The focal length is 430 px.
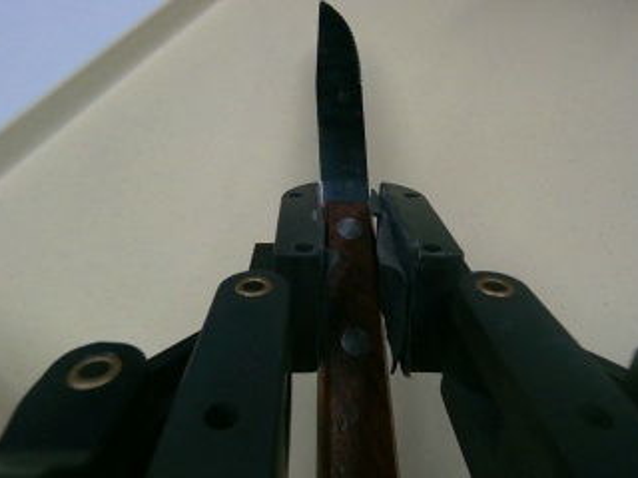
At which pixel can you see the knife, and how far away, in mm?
(341,120), 122 mm

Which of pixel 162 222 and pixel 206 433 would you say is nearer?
pixel 206 433

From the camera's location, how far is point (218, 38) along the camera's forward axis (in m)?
0.208

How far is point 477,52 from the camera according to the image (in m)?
0.184

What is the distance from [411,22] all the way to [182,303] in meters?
0.162

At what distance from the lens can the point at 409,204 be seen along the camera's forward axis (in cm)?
10.1

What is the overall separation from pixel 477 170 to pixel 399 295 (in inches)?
3.32

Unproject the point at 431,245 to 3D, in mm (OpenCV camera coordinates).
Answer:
(21, 1, 82)

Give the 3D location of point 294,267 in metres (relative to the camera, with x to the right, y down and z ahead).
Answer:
(-0.005, 0.005, 0.081)

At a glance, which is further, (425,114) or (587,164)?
(425,114)

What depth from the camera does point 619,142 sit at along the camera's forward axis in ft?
0.493

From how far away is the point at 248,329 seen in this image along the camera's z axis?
0.214ft

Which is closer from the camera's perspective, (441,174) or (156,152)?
(441,174)

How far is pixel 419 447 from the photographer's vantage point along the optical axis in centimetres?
10.7

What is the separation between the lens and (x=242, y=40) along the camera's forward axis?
0.206m

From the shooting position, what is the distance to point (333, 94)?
0.423 ft

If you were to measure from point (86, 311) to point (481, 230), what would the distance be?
128 millimetres

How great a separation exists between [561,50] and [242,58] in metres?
0.138
